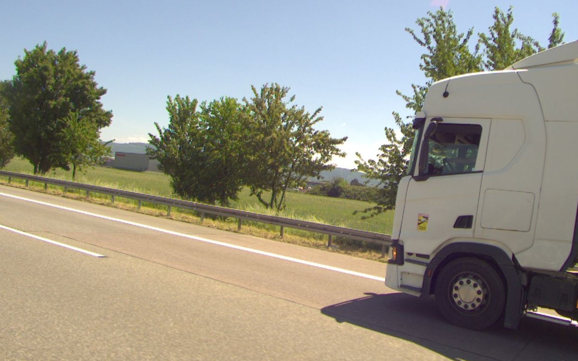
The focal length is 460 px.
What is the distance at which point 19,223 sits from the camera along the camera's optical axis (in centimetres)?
1191

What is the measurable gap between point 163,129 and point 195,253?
17712mm

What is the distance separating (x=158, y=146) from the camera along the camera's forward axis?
27.5 m

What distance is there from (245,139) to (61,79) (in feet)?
68.6

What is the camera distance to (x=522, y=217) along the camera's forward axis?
580 cm

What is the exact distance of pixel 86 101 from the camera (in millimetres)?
36723

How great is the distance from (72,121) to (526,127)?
3475 centimetres

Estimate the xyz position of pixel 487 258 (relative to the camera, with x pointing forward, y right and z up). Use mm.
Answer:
(6074, 2766, -1045)

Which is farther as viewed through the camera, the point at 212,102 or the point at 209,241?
the point at 212,102

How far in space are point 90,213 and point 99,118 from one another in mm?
23903

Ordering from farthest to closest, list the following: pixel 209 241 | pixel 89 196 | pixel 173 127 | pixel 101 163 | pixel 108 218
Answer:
pixel 101 163
pixel 173 127
pixel 89 196
pixel 108 218
pixel 209 241

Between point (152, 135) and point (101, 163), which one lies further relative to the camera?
point (101, 163)

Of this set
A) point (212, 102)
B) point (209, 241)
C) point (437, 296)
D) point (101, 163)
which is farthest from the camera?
point (101, 163)

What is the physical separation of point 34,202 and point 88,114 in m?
20.7

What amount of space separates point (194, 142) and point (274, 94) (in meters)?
6.36

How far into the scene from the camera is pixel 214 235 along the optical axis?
48.1ft

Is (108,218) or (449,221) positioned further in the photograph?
(108,218)

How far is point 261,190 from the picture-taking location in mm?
26309

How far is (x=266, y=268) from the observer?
933cm

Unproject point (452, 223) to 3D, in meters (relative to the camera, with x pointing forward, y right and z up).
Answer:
(6.38, 2.36, -0.60)

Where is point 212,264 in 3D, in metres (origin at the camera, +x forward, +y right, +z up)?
(9.15, -1.49, -1.59)

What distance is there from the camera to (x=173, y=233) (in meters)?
14.2

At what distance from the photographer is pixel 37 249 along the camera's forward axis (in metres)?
8.54
